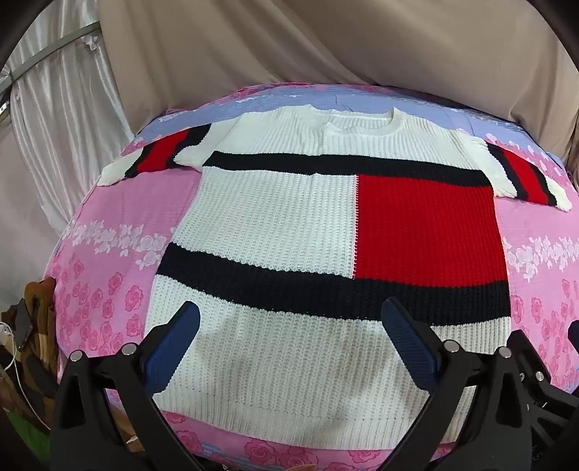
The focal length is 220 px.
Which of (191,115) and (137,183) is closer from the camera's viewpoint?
(137,183)

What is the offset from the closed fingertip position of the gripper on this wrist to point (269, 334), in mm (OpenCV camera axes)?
(-19, 64, 76)

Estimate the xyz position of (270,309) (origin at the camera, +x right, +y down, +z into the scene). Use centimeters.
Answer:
(-1.9, 7.6, 22.1)

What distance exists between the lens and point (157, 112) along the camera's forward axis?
572 mm

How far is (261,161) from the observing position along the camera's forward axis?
0.352 meters

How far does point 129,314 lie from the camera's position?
0.230 meters

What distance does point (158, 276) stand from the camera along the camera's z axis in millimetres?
254

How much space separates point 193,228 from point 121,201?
9.30 inches

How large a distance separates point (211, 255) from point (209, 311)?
0.071m

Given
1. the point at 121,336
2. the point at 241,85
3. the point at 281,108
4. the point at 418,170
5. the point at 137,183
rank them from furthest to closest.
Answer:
the point at 241,85
the point at 281,108
the point at 137,183
the point at 418,170
the point at 121,336

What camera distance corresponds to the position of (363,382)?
169mm

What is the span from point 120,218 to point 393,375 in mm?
488

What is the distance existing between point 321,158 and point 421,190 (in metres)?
0.166

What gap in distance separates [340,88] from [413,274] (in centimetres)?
55.2

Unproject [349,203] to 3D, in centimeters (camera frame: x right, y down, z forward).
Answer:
(7.9, -4.4, 28.3)

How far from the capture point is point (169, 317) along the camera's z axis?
222 millimetres

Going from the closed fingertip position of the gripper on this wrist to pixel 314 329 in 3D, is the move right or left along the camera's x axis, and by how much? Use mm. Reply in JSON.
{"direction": "right", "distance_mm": 26}

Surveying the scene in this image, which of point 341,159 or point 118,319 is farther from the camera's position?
point 341,159

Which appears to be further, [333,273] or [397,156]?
[397,156]

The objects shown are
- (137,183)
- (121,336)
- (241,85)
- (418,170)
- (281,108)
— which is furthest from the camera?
(241,85)

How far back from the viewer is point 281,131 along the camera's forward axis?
39.9 cm

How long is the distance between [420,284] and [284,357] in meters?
0.164

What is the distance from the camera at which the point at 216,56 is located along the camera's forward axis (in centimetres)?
46.7

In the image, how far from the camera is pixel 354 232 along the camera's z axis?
258mm

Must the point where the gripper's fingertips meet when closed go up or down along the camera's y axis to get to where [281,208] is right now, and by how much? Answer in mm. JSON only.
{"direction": "up", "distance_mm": 72}

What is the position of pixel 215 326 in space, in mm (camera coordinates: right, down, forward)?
(-79, 97, 216)

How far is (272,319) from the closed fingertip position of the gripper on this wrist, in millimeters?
100
